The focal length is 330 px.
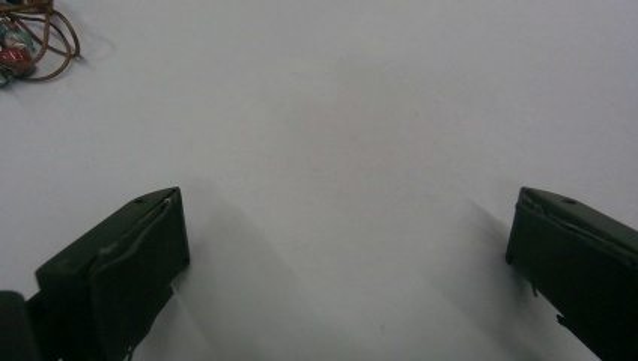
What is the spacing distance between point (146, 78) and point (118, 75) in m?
0.012

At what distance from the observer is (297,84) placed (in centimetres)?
12.5

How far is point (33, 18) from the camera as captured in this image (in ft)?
0.448

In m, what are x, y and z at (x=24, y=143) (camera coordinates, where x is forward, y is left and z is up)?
(0.113, 0.102, 0.013)

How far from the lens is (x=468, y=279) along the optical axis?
95mm

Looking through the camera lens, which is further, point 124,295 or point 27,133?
point 27,133

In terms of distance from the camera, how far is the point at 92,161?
0.110 m

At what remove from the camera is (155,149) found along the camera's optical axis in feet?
0.369

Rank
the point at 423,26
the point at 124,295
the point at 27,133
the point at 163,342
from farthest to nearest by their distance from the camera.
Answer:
the point at 423,26, the point at 27,133, the point at 163,342, the point at 124,295

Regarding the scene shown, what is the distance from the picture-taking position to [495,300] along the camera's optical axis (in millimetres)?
93

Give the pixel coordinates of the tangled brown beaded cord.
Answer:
(29, 38)

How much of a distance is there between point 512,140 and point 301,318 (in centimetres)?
9.3

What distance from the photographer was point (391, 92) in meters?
0.124

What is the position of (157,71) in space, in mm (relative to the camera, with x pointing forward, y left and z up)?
(128, 63, 43)

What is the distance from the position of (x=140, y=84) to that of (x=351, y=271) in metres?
0.105

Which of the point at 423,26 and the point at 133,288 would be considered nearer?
the point at 133,288

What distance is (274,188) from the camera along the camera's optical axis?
0.106 metres

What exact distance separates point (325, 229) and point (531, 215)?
54 mm
